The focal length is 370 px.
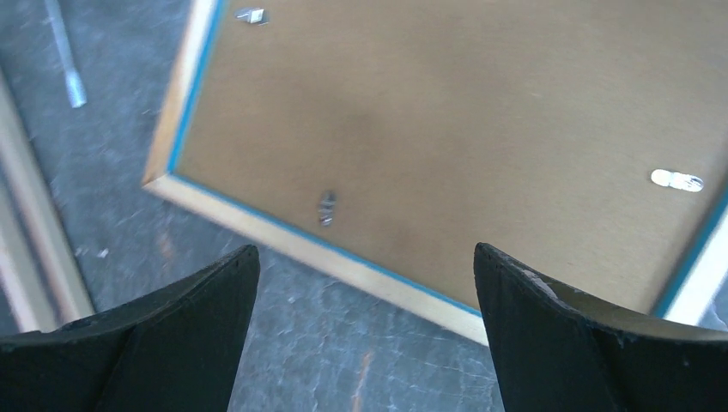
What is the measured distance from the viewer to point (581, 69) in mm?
204

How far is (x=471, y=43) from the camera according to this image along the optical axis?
0.213m

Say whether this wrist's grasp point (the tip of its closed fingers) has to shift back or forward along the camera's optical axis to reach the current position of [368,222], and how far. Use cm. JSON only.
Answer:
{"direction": "forward", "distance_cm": 9.2}

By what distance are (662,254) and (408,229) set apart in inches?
5.69

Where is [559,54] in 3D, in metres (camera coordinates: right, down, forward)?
(0.105, -0.085, 0.205)

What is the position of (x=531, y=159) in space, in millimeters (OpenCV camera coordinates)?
(95, -28, 217)

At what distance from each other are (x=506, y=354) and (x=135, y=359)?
0.099m

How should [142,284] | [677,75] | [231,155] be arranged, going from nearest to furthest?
[677,75]
[231,155]
[142,284]

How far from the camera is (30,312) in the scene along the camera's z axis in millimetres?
248

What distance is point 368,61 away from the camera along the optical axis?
0.229m

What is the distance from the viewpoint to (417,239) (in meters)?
0.236

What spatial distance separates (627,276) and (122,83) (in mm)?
359

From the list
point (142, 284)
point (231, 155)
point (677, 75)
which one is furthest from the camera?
point (142, 284)

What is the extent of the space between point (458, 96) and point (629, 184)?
109 millimetres

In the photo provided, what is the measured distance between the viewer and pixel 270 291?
26.0cm

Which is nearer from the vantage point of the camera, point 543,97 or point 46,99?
point 543,97

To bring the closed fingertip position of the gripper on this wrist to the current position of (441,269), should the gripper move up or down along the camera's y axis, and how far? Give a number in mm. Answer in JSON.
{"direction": "down", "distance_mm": 21}

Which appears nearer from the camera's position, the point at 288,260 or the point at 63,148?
the point at 288,260

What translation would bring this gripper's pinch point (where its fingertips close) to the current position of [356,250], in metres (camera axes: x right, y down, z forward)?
(-0.007, 0.010, 0.094)

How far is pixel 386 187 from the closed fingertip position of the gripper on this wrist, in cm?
9.4

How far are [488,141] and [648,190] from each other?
0.093m

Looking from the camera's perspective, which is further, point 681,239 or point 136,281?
point 136,281

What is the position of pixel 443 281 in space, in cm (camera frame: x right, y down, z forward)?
(4.7, 4.7, 23.5)

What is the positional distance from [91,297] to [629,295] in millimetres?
381

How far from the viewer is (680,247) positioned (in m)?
0.203

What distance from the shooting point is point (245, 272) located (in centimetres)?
13.2

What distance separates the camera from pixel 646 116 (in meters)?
0.202
